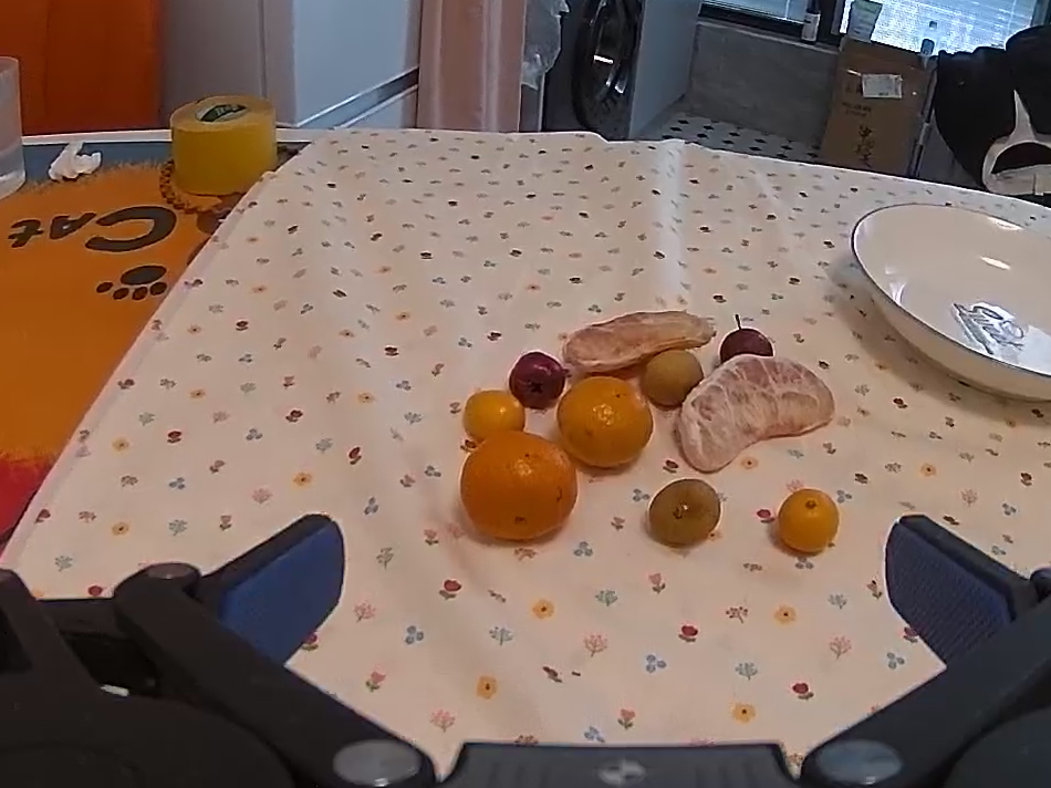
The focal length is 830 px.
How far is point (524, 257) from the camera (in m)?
0.495
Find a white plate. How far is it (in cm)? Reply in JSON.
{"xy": [1023, 319], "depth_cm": 49.7}
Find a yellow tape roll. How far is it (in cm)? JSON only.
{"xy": [225, 138], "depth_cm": 51.5}
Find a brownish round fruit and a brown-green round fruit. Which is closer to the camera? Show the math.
Brownish round fruit: pixel (685, 514), depth ≈ 30.9 cm
Brown-green round fruit: pixel (673, 373), depth ≈ 38.3 cm
Compare the depths: 30.9 < 38.3
Closer: brownish round fruit
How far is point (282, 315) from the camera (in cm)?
40.2
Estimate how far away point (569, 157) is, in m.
0.641
